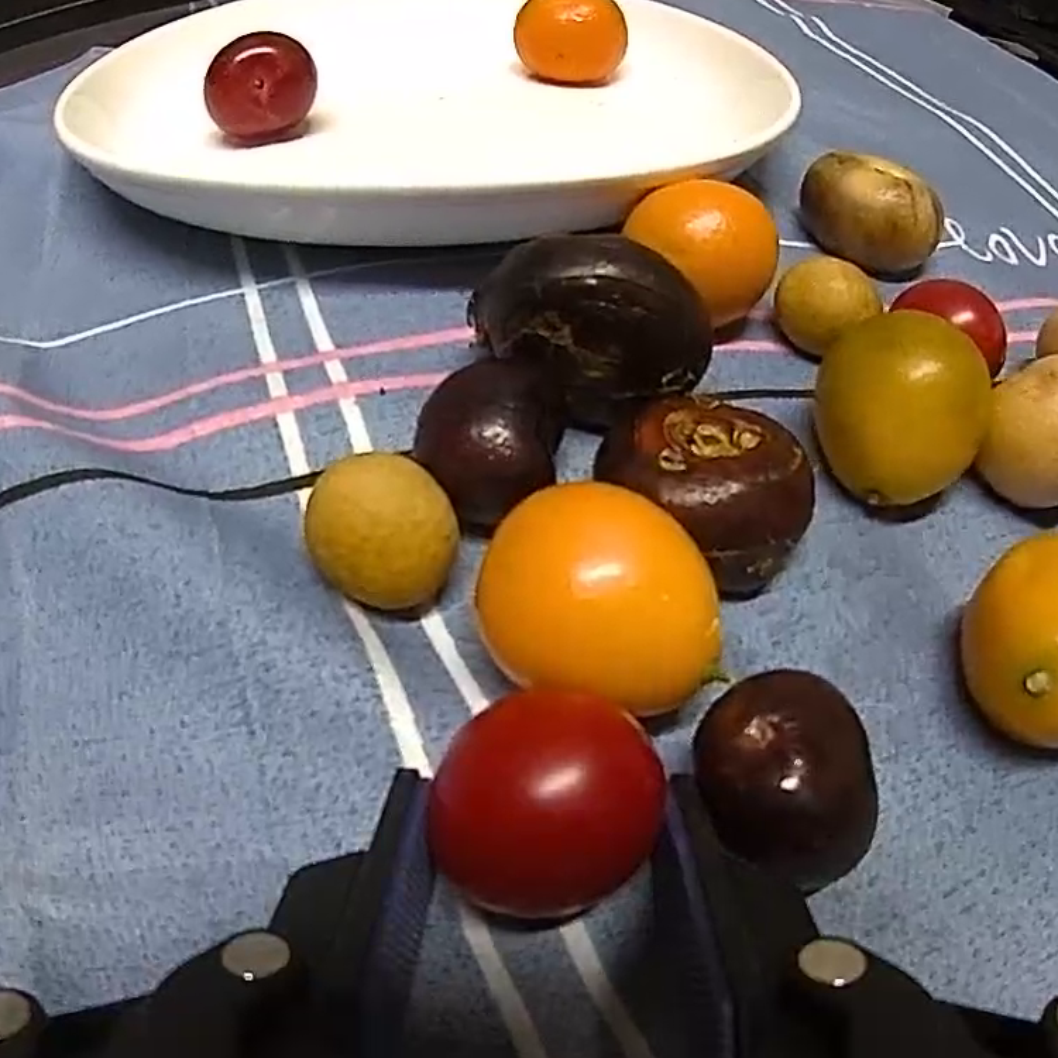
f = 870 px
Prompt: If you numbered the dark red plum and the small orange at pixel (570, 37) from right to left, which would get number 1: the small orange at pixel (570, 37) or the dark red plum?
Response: the small orange

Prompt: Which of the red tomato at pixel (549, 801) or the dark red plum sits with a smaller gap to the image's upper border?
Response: the dark red plum

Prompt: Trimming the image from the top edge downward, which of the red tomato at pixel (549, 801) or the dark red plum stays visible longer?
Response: the red tomato

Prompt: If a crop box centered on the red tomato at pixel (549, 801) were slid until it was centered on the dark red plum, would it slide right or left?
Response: left

